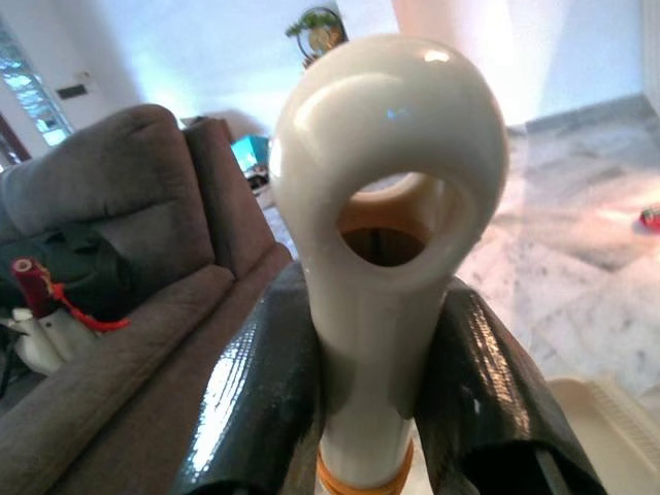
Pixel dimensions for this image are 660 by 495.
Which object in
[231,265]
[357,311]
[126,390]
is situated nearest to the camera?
[357,311]

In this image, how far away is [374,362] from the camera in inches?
2.59

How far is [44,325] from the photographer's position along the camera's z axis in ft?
2.86

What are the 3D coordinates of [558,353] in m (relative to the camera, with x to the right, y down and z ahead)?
(0.565, 0.269, 1.033)

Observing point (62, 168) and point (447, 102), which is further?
point (62, 168)

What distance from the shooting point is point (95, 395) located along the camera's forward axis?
0.78 m

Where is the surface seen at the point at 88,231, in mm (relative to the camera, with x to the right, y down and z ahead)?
(-552, -30, 951)

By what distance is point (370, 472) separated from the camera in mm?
93

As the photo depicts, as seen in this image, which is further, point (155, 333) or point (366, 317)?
point (155, 333)

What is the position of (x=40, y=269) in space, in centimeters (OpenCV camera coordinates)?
(-53.3, 4.6, 76.7)

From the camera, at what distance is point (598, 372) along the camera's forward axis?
0.94m

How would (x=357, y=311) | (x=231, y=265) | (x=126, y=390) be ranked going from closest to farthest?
(x=357, y=311) → (x=126, y=390) → (x=231, y=265)

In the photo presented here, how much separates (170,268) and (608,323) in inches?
42.32

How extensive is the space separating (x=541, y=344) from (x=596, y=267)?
36.0 cm

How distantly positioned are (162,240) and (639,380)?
106.7 cm

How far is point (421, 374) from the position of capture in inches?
2.82

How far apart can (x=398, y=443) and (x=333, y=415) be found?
1.7cm

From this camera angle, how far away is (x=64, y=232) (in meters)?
0.96

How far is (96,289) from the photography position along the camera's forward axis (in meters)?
0.85

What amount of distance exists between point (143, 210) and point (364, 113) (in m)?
0.93

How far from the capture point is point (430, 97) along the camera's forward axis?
0.241ft

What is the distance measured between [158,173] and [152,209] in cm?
7.9

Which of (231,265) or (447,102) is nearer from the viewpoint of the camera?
(447,102)
